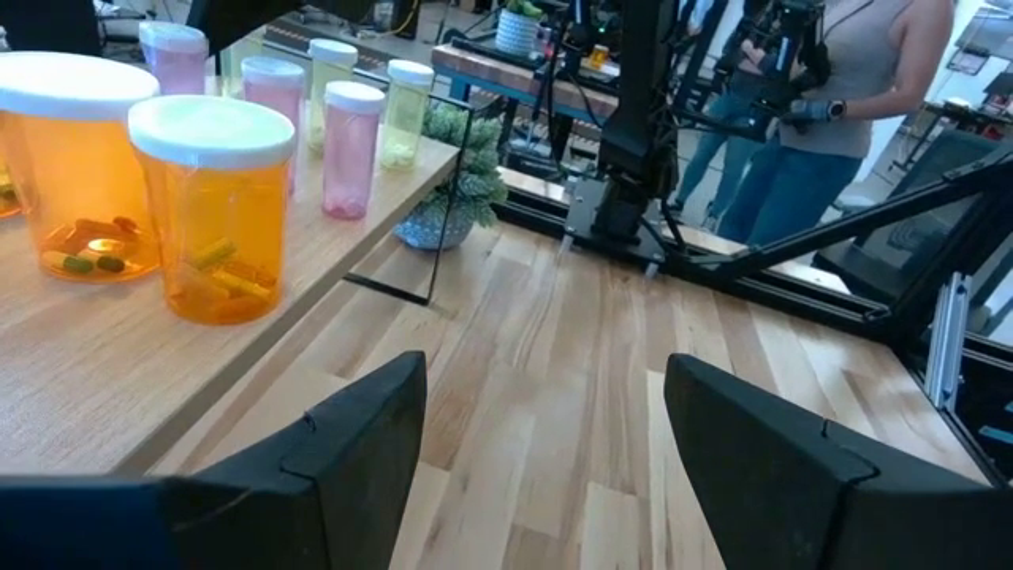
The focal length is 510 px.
Need to know how long the medicine bottle located at x=212, y=141 is before moving on. Measure in inches. Round it. Just the number.

3

Along the viewing direction, how far away is the medicine bottle located at x=212, y=141? Measure in inches. Round it. Just the number.

6

